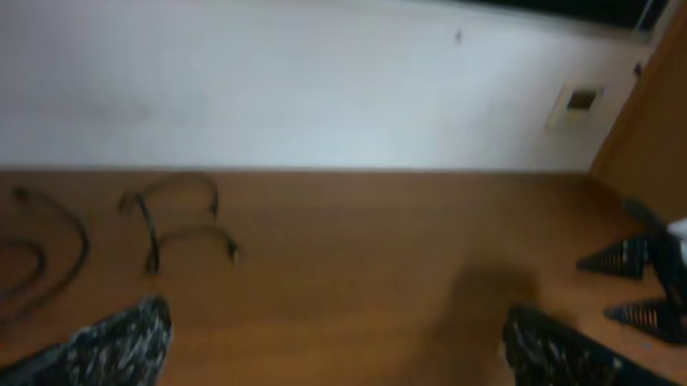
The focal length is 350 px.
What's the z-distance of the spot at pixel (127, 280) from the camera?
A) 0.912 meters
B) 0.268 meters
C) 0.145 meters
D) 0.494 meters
D) 0.494 meters

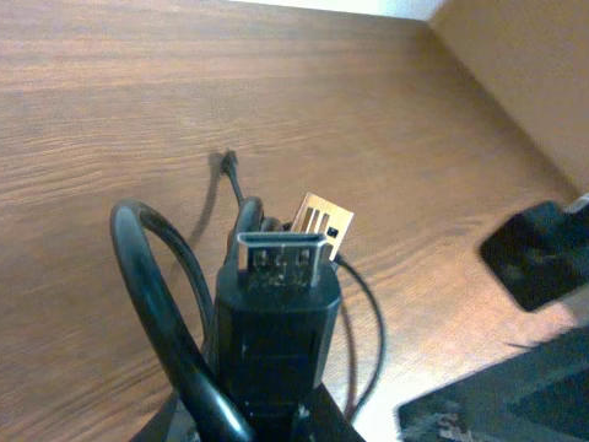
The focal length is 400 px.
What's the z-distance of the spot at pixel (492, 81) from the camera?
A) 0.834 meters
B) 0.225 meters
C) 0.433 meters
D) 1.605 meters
A) 0.834 meters

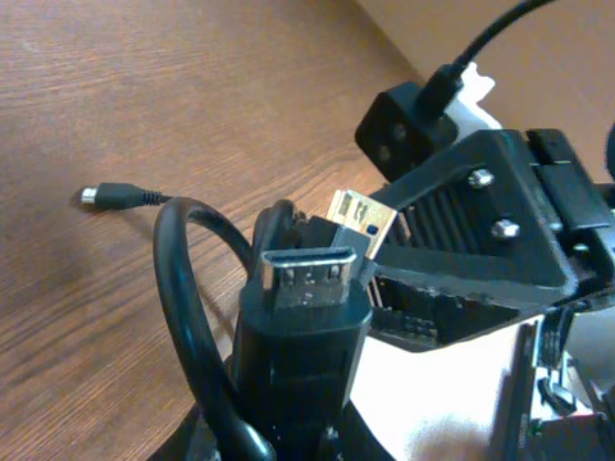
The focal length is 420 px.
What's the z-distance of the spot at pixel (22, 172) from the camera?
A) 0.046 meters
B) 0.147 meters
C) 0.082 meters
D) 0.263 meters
D) 0.263 meters

